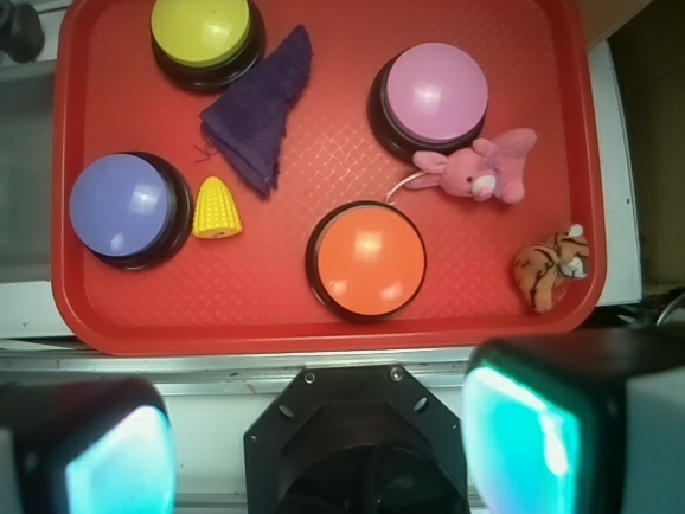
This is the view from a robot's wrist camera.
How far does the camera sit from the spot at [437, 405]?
approx. 26.8 cm

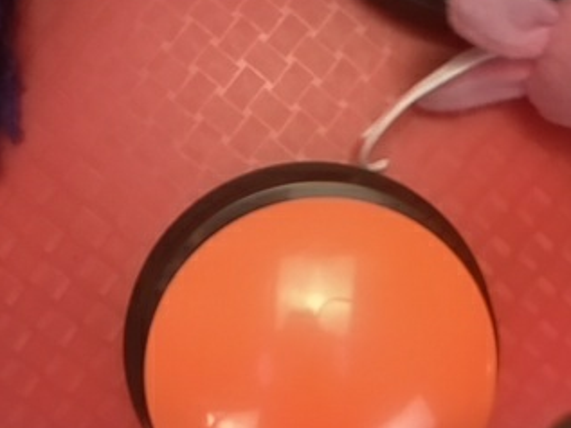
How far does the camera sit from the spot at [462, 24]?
approx. 12.3 cm

